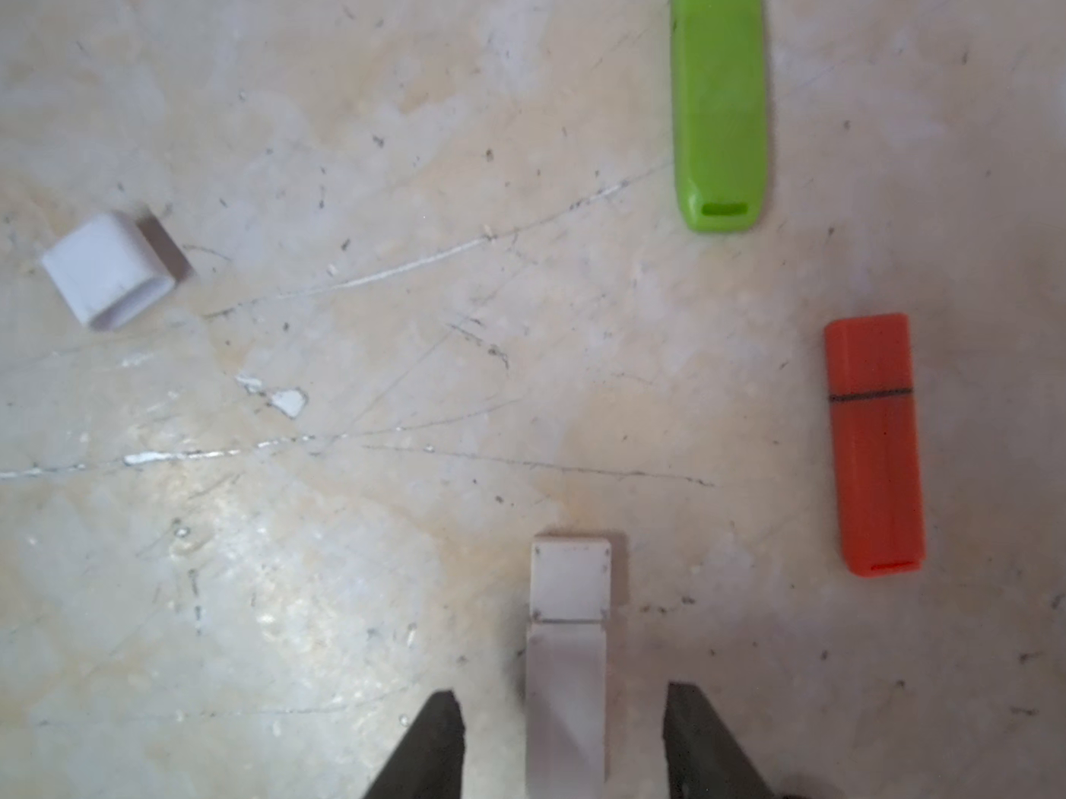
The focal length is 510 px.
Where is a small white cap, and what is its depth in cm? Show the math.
Location: (105, 266)
Opposite edges: (66, 300), (147, 242)
Apparent size = sqrt((147 - 66)^2 + (300 - 242)^2) = 100 px
True size: about 2.0 cm
Distance from the camera = focal length * true size / apparent size = 510 * 2.0 / 100 = 10.2 cm
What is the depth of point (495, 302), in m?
0.118
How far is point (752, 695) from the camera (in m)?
0.124
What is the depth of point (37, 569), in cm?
11.3
